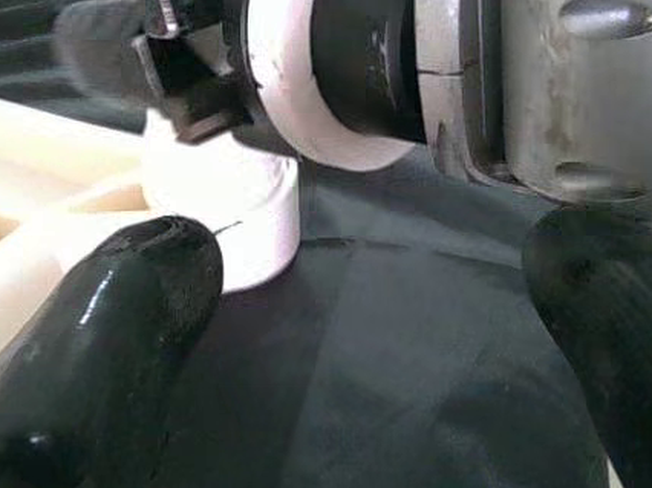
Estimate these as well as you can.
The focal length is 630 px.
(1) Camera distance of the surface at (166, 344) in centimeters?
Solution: 7.6 centimeters
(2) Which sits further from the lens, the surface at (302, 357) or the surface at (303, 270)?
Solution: the surface at (303, 270)
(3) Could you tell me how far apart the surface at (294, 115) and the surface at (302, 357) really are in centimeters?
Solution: 14.4 centimeters
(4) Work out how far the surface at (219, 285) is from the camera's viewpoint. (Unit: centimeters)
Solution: 9.9 centimeters
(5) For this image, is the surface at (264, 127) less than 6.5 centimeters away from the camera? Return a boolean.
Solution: false
